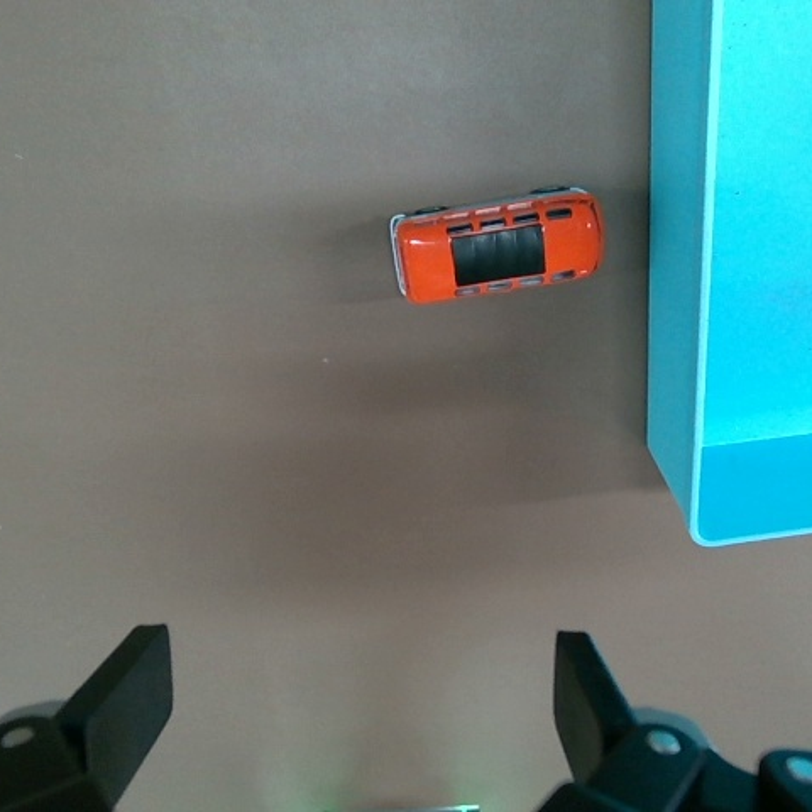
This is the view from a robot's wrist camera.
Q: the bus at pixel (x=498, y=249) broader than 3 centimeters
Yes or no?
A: Yes
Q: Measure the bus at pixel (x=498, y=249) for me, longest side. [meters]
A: 0.12
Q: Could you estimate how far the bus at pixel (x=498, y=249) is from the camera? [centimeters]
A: 36
